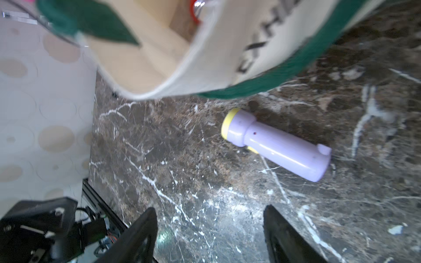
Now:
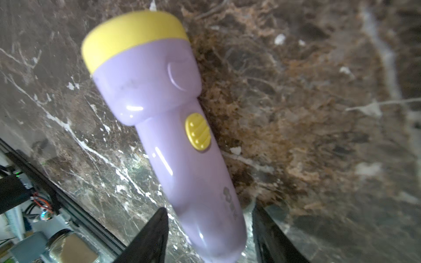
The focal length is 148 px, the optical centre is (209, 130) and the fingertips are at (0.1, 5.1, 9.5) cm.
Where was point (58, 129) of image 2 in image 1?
[146, 184]
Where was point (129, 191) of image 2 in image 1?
[180, 219]
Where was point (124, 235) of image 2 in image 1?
[169, 261]
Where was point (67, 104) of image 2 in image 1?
[157, 170]
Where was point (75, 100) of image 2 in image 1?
[162, 169]
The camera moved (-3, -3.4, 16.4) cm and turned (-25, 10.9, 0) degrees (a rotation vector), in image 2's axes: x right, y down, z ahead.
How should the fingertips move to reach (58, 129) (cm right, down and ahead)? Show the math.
Same point in image 1: (146, 184)
Lens distortion: small
Corrected for the turn = (146, 184) rotated by (25, -10.9, 0) degrees = (114, 119)
Parallax in x = 114 - 58 = 56 px
Pixels from centre = 114 - 209 = -95 px
Depth = (focal length * move right - pixels from centre * move ahead) / parallax = (148 * (-3) - (-95) * 16.4) / 56 = (-444 - (-1558)) / 56 = 1114 / 56 = 19.9 cm
Right of the camera = (x - centre x) * depth / focal length = (58 - 209) * 19.9 / 148 = -20.3 cm
Down from the camera = (y - centre y) * depth / focal length = (129 - 130) * 19.9 / 148 = -0.1 cm
From the fingertips = (right, down, depth) - fingertips = (-20.3, -0.1, 19.9) - (0.1, 5.1, 9.5) = (-20.4, -5.2, 10.4) cm
Would closing now pinch that exact spot? no
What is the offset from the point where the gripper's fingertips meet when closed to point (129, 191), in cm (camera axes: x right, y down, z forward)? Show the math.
Same point in image 1: (180, 219)
Lens distortion: small, but non-square pixels can throw off triangulation
Depth ≈ 16.9 cm
Right of the camera ≈ -9.2 cm
Down from the camera ≈ 6.5 cm
From the fingertips = (right, down, depth) - fingertips = (-9.2, 6.5, 16.9) - (0.1, 5.1, 9.5) = (-9.3, 1.4, 7.4) cm
Would closing now pinch that exact spot? no
